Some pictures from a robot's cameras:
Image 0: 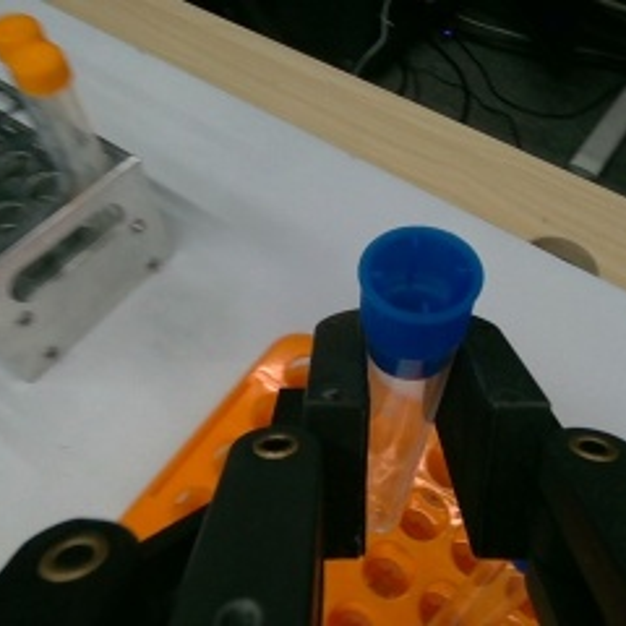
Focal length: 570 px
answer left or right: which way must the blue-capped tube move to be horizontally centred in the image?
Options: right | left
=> left
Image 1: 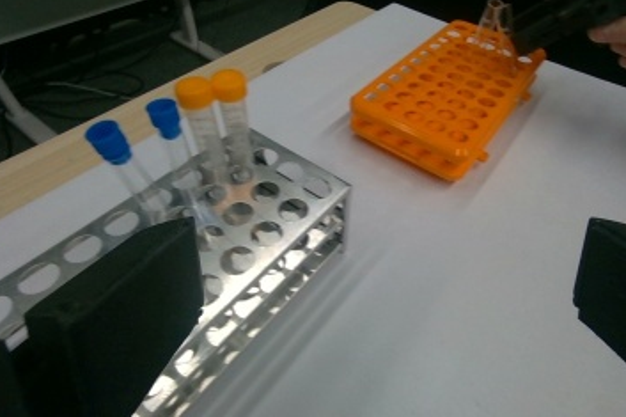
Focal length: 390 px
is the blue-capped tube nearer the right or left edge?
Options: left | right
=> left
